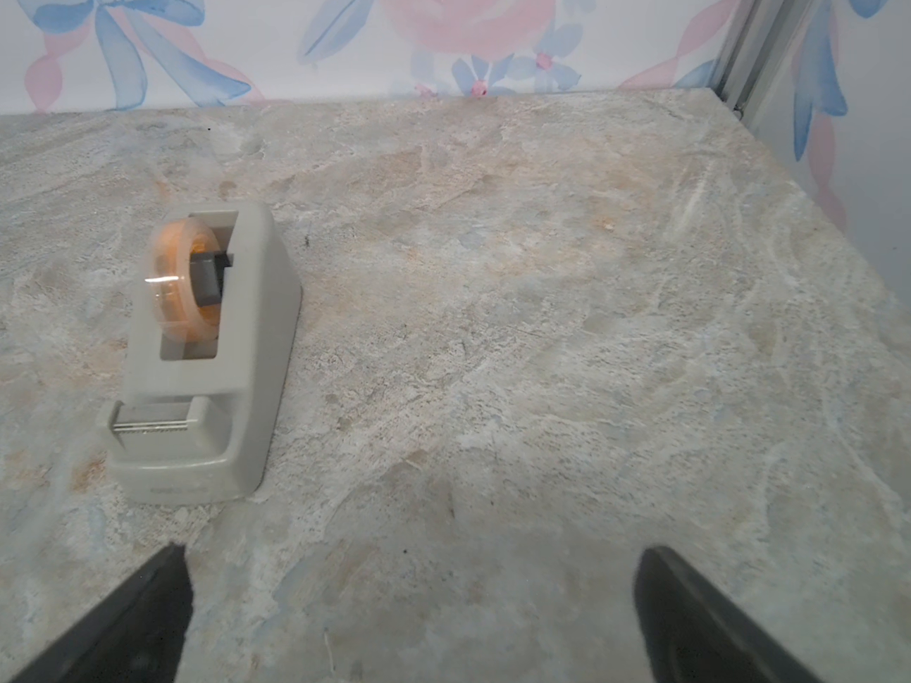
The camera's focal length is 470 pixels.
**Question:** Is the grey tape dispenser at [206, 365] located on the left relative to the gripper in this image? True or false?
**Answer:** true

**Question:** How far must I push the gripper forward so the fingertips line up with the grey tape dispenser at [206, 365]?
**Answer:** about 10 centimeters

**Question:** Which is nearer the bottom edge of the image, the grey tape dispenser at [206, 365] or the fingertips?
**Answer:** the fingertips

